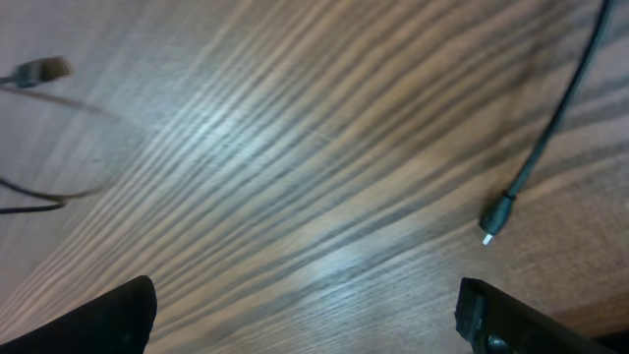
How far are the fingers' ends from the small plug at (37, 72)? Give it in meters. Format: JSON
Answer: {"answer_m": 0.231}
